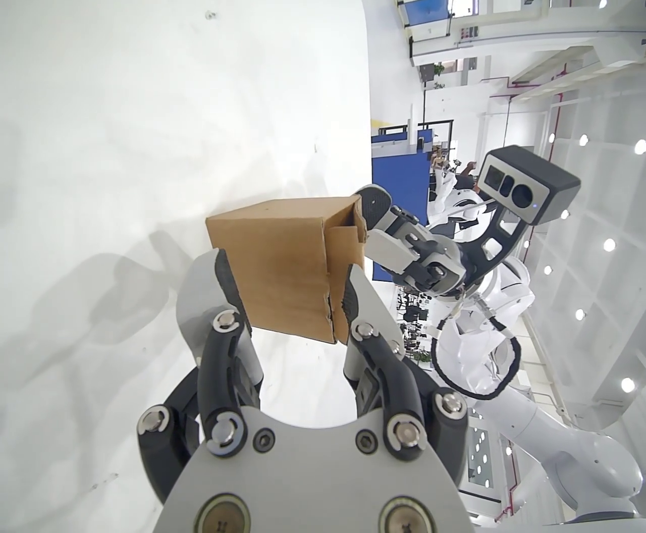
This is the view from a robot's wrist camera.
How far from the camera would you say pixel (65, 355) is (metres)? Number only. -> 0.091
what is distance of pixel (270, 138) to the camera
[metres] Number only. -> 0.201
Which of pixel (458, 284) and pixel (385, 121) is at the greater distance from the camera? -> pixel (385, 121)
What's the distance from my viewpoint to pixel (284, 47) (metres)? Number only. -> 0.204
